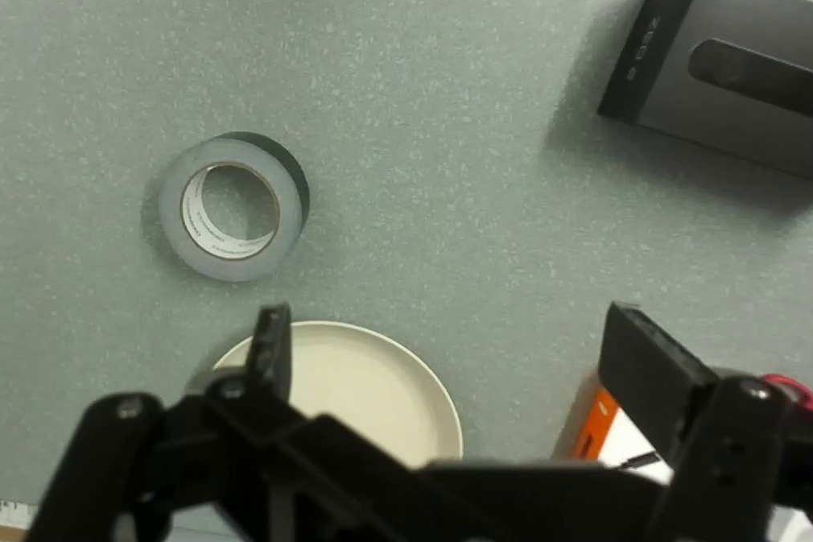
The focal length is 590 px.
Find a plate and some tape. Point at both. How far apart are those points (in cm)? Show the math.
Plate: pixel (365, 382), depth ≈ 55.7 cm
Tape: pixel (233, 258), depth ≈ 48.7 cm
Gap in the image plane ≈ 16.3 cm
Depth gap = 55.7 − 48.7 = 7.0 cm
Total distance = √(gap in the image plane² + depth gap²) = √(16.3² + 7.0²) = 17.7 cm
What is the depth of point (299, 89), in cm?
48.7
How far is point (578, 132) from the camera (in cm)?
47.5
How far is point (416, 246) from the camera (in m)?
0.516
